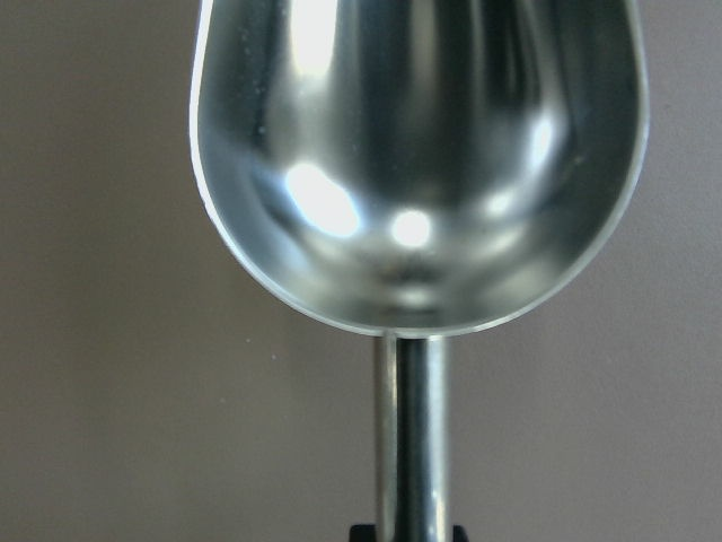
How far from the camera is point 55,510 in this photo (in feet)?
0.73

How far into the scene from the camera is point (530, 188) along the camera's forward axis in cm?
13.8

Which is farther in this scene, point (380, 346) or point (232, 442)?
point (232, 442)

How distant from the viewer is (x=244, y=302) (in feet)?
0.68

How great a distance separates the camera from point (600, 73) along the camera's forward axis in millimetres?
144

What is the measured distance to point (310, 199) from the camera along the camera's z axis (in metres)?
0.14

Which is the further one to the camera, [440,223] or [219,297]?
[219,297]

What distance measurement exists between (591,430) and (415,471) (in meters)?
0.12

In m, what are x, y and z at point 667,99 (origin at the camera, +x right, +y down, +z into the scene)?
(0.111, -0.062, 0.189)

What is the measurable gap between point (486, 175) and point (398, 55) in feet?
0.13

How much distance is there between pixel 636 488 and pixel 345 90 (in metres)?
0.18

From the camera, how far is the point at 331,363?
0.21 metres

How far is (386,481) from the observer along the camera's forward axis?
0.11 meters

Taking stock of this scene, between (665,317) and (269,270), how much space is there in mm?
153

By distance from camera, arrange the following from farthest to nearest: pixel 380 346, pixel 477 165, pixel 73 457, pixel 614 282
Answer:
pixel 73 457, pixel 614 282, pixel 477 165, pixel 380 346

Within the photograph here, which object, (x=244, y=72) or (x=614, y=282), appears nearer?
(x=244, y=72)

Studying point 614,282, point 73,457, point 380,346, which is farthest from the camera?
point 73,457

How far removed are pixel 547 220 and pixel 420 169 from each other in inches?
1.42

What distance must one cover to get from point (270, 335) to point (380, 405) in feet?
0.33

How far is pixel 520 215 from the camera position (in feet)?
0.45

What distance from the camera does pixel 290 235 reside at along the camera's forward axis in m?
0.13

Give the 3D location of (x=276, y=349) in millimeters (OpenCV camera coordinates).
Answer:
(-34, 32, 208)

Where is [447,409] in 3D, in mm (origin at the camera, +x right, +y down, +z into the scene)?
(31, 52, 193)
